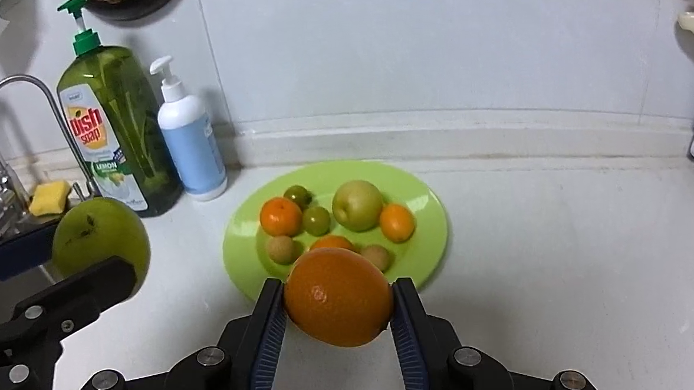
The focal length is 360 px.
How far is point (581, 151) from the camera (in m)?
0.417
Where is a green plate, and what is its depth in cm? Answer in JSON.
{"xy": [249, 264], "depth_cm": 33.3}
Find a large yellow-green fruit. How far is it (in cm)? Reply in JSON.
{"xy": [98, 230], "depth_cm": 12.6}
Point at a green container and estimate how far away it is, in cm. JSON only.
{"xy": [104, 92], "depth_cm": 33.1}
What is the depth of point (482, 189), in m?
0.398
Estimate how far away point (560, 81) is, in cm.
38.2
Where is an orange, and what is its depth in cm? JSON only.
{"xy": [337, 296], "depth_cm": 10.5}
